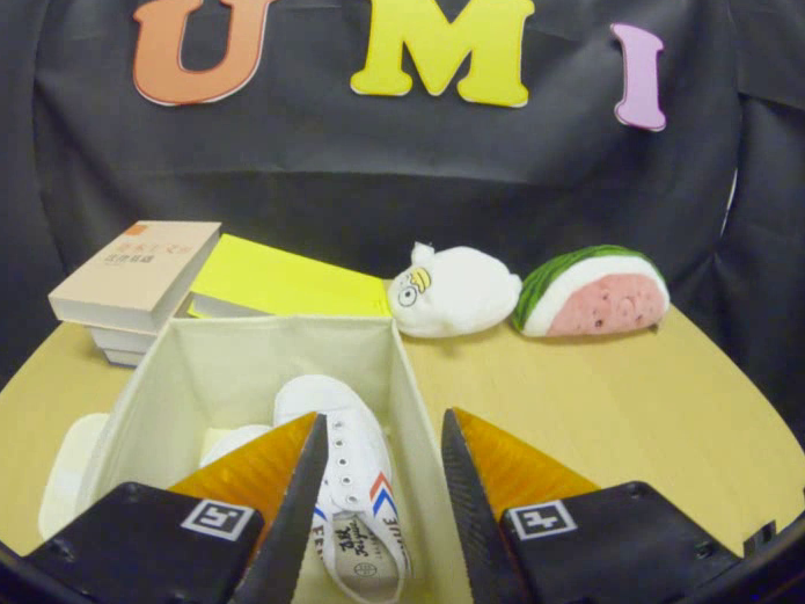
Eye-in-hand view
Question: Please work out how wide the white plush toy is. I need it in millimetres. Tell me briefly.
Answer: Something like 181 millimetres.

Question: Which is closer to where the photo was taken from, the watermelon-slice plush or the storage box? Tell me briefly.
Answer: The storage box is in front.

